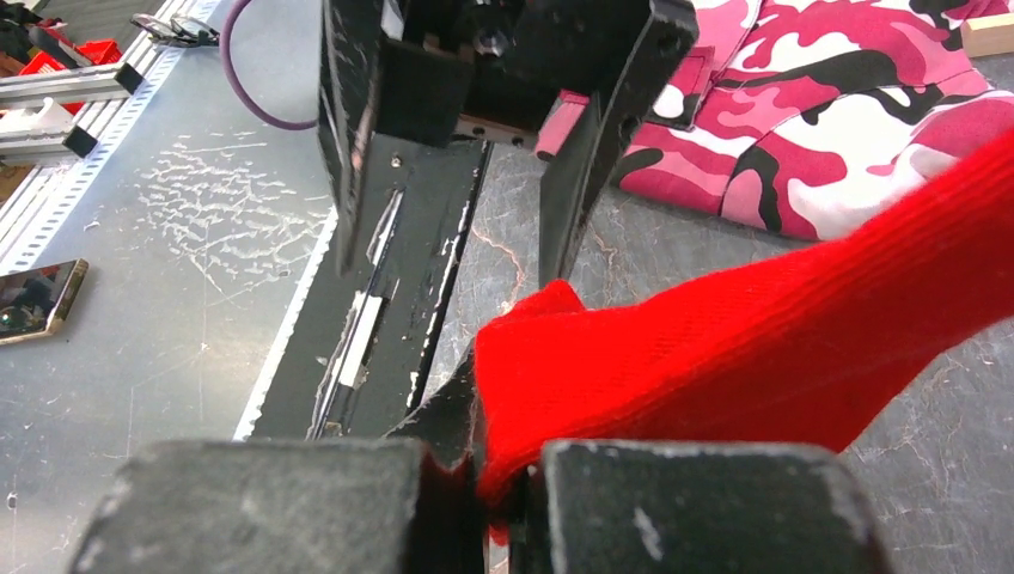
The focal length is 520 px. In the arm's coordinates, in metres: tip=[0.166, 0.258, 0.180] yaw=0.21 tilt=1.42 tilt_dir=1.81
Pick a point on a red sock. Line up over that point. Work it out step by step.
Red sock: pixel (741, 347)
Where the gripper would land: (572, 467)
Offset right in the picture ~ 0.049 m
Offset up in the picture ~ -0.033 m (as if seen from straight overhead; perspective puts the point's pixel above the landing spot)
Picture right, in the arm's axes = (cos(yaw), sin(yaw)) = (cos(0.21), sin(0.21)) = (0.978, 0.208)
Picture up, in the arm's axes = (-sin(yaw), cos(yaw)) = (-0.208, 0.978)
Move = offset right * picture right + offset up * picture up = 0.049 * (0.978, 0.208) + (-0.033) * (-0.208, 0.978) = (0.055, -0.022) m
Target = tip + move = (0.166, 0.258) + (0.055, -0.022) = (0.221, 0.236) m
Length of the move = sqrt(0.055**2 + (-0.022)**2) = 0.059 m
Already lined up (within 0.02 m)? 0.059 >= 0.02, so no
